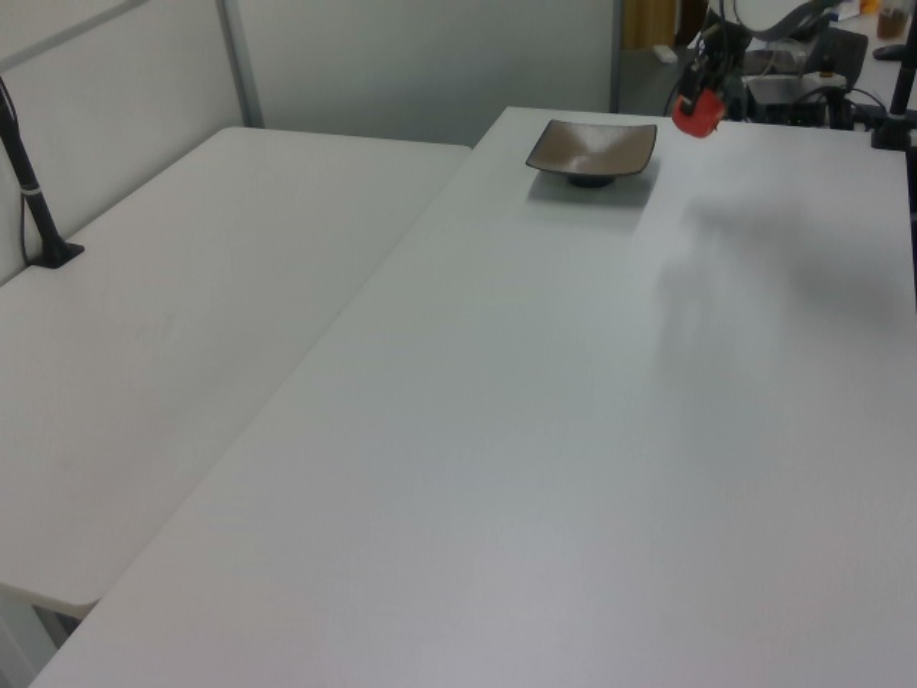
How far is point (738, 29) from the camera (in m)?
1.244
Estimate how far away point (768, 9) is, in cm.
107.1
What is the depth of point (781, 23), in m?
1.076
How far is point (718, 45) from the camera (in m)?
1.269
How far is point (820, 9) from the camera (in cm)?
103.9
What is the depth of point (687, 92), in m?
1.330
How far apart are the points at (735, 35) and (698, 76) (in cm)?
7.5
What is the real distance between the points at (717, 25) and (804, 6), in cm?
21.8
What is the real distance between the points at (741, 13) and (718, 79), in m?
0.284
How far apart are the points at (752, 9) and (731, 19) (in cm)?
14.7
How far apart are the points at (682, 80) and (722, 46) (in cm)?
7.5
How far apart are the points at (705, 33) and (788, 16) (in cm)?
22.3
